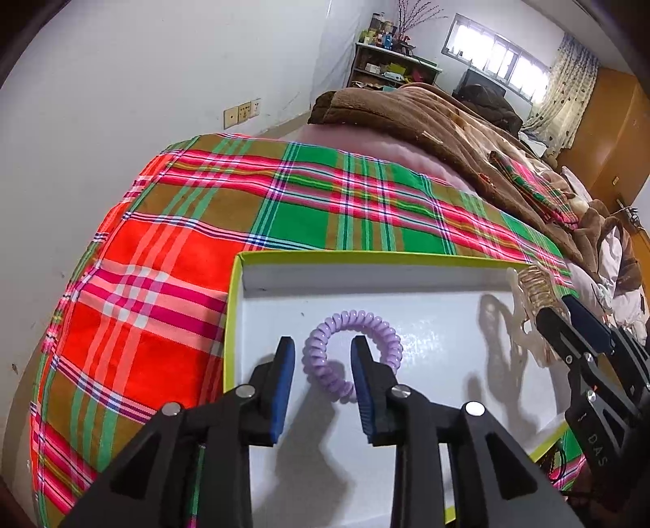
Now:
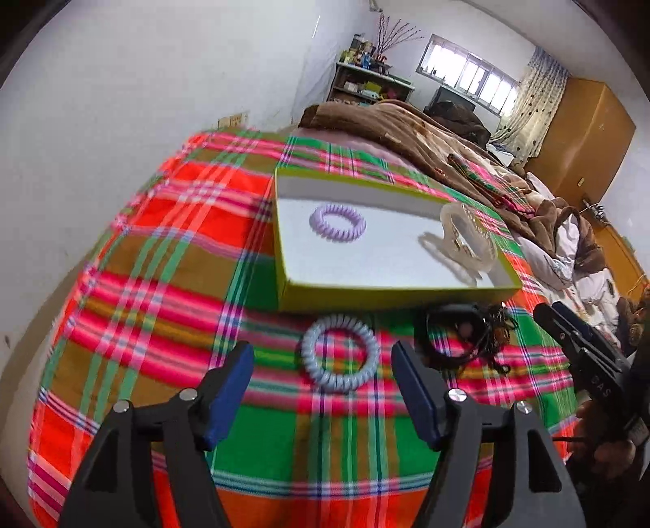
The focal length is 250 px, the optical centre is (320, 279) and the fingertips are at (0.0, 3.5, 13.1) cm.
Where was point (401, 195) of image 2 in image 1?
[462, 268]
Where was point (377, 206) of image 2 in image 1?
[430, 290]
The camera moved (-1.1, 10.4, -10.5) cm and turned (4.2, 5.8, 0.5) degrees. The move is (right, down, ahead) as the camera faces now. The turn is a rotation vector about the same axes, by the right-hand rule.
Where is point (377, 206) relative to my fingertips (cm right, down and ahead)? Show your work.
In image 1: (430, 290)
Lens distortion: small
Without the rotation = (430, 290) rotated by (-4.2, -5.8, -0.5) degrees = (402, 307)
Disparity in y = 307 - 206 = 101 px
Pixels from centre = 307 - 279 = 28 px
Depth = (focal length * move down - pixels from centre * move ahead) / disparity = (250 * 10.4 - 28 * (-10.5)) / 101 = (2600 - (-294)) / 101 = 2894 / 101 = 28.7 cm
Right of the camera ~ 6.7 cm
Down from the camera ~ -8.7 cm
From the fingertips = (right, down, depth) - fingertips = (6.7, -8.7, 28.7) - (0.0, 3.5, 13.1) = (6.7, -12.2, 15.6) cm
Would closing now pinch that exact spot? no
